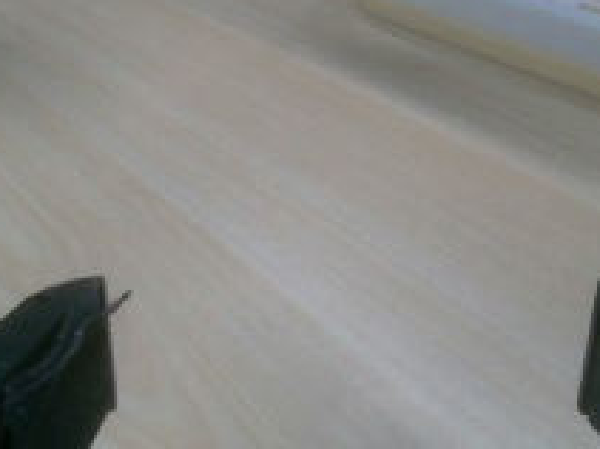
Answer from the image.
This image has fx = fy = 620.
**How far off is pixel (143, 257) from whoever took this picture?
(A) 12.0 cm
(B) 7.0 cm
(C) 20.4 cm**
C

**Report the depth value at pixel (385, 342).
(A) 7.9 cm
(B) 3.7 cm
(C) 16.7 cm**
C

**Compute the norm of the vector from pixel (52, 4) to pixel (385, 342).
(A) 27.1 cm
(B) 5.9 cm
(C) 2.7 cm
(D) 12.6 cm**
A

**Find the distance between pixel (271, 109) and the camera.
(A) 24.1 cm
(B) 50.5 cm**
A

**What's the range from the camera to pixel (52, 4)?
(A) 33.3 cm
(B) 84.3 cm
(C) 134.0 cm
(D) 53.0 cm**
A

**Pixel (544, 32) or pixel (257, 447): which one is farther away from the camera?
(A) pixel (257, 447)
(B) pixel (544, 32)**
B

